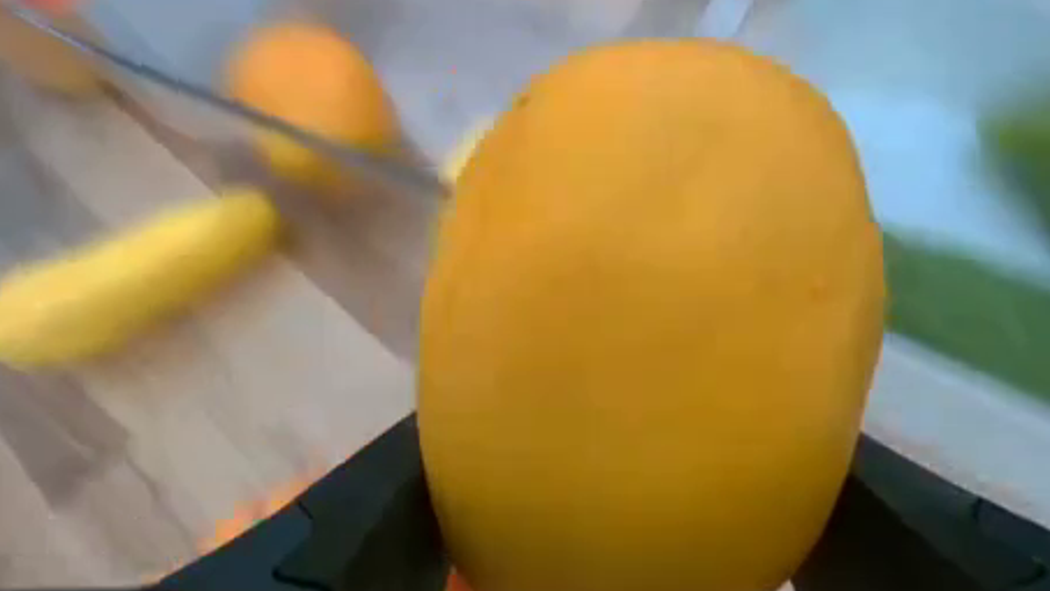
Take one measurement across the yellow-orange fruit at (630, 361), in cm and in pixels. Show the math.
Real size: about 4.7 cm
Edge pixels: (419, 357), (873, 367)
Size in the image = sqrt((873 - 419)^2 + (367 - 357)^2) = 454 px
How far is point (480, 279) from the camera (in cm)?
7.3
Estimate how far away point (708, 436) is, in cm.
6.9
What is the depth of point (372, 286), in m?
0.300
